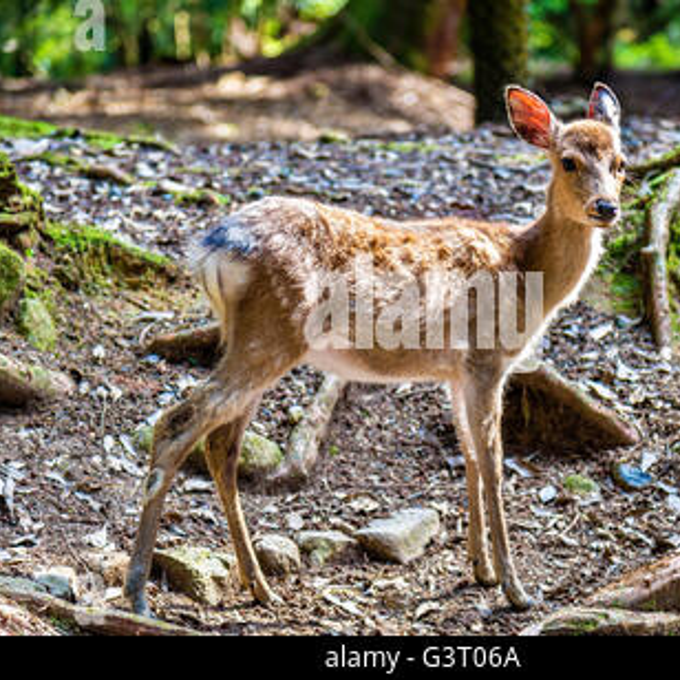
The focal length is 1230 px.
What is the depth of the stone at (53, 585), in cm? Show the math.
Edges: (32, 574), (79, 591)
Physical span ≈ 20.3 cm
Apparent span = √((79 − 32)² + (591 − 574)²) = 50 px
Distance = focal length × physical span ÷ apparent span = 1230 × 20.3 ÷ 50 = 499.4 cm
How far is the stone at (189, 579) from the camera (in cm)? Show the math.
Edges: (152, 558), (234, 586)
Physical span ≈ 37.9 cm
Apparent span = √((234 − 152)² + (586 − 558)²) = 87 px
Distance = focal length × physical span ÷ apparent span = 1230 × 37.9 ÷ 87 = 535.8 cm
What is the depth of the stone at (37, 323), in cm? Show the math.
Edges: (23, 298), (51, 349)
Physical span ≈ 32.1 cm
Apparent span = √((51 − 23)² + (349 − 298)²) = 58 px
Distance = focal length × physical span ÷ apparent span = 1230 × 32.1 ÷ 58 = 680.7 cm
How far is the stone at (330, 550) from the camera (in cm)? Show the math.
Edges: (298, 547), (357, 547)
Physical span ≈ 28.3 cm
Apparent span = 357 − 298 = 59 px
Distance = focal length × physical span ÷ apparent span = 1230 × 28.3 ÷ 59 = 590.0 cm
